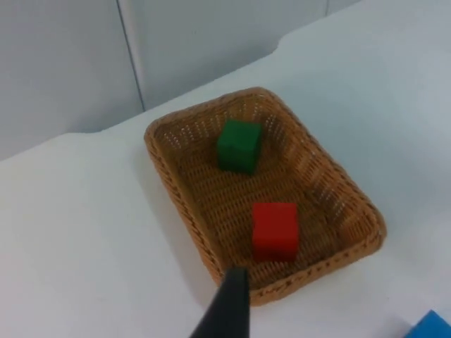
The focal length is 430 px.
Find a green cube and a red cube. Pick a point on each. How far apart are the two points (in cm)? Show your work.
Green cube: pixel (240, 139), depth ~ 55.1 cm
Red cube: pixel (276, 229), depth ~ 46.5 cm
Offset in the image plane ~ 11.1 cm
Depth offset = 55.1 - 46.5 = 8.6 cm
Straight-line distance = sqrt(offset in the image plane**2 + depth offset**2) = sqrt(11.1**2 + 8.6**2) = 14.0 cm
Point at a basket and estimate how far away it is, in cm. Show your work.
Pixel: (342, 227)
Opposite edges: (186, 225), (328, 154)
Size in the image = sqrt((328 - 186)**2 + (225 - 154)**2) = 159 px
Physical size ~ 19.4 cm
Depth = focal length * physical size / size in the image = 430 * 19.4 / 159 = 52.5 cm
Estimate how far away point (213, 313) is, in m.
0.089
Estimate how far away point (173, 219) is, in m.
0.553
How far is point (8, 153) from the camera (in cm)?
61.7
